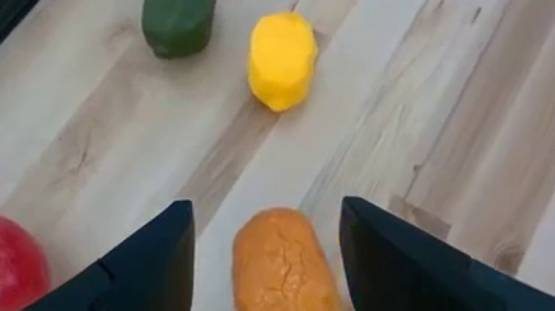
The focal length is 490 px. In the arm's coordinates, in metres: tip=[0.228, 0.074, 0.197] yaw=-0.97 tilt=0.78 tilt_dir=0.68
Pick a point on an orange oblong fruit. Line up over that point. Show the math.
Orange oblong fruit: pixel (285, 289)
Where the gripper would land: (264, 300)
Gap right in the picture ≈ 0.011 m
Gap up in the picture ≈ 0.005 m
Picture right, in the arm's axes = (cos(yaw), sin(yaw)) = (cos(-0.97), sin(-0.97)) = (0.565, -0.825)
Picture up, in the arm's axes = (-sin(yaw), cos(yaw)) = (0.825, 0.565)
Move = gap right * picture right + gap up * picture up = 0.011 * (0.565, -0.825) + 0.005 * (0.825, 0.565) = (0.010, -0.006) m
Target = tip + move = (0.228, 0.074) + (0.010, -0.006) = (0.238, 0.068) m
Length of the move = sqrt(0.010^2 + (-0.006)^2) = 0.012 m
Lined up before the move (within 0.02 m)? 0.012 < 0.02, so yes
